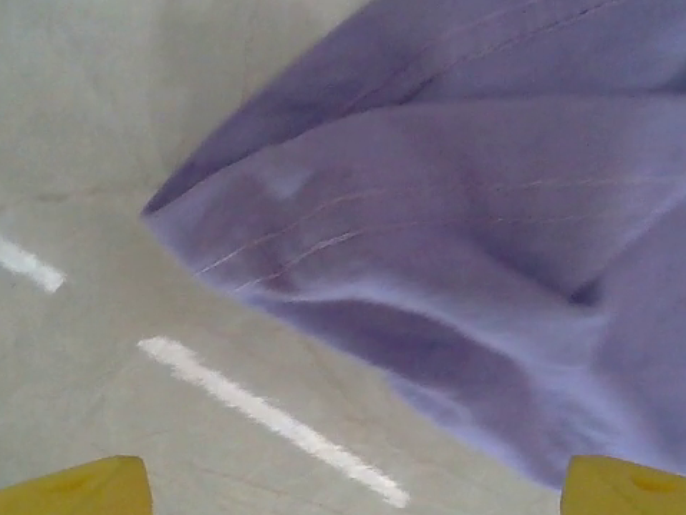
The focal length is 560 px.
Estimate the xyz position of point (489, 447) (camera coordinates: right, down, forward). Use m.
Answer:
(0.038, 0.049, 0.143)

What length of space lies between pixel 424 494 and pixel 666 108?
0.11 metres

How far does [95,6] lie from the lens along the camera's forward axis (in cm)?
10.5

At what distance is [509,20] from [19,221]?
108 mm

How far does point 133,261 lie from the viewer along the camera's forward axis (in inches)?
4.75

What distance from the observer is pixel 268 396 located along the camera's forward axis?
13.6 cm

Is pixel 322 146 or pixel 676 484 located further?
pixel 322 146

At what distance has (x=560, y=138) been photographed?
116 millimetres

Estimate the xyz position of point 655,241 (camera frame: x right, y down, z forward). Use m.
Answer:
(0.077, -0.004, 0.136)

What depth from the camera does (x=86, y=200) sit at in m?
0.12

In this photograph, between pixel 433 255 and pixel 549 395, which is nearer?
pixel 433 255

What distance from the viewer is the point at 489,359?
13.3cm

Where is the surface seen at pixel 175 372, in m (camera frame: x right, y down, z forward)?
(-0.039, 0.027, 0.130)

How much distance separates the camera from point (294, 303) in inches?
4.70

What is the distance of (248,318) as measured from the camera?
5.07 inches

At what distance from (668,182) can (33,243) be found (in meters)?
0.13

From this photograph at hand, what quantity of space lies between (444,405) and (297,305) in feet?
0.15

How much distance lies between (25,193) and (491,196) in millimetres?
94

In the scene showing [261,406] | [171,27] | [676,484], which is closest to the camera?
[676,484]

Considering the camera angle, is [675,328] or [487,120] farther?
[675,328]

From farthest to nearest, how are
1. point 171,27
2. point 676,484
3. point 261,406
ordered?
point 261,406 > point 171,27 > point 676,484

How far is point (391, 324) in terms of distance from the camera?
128mm
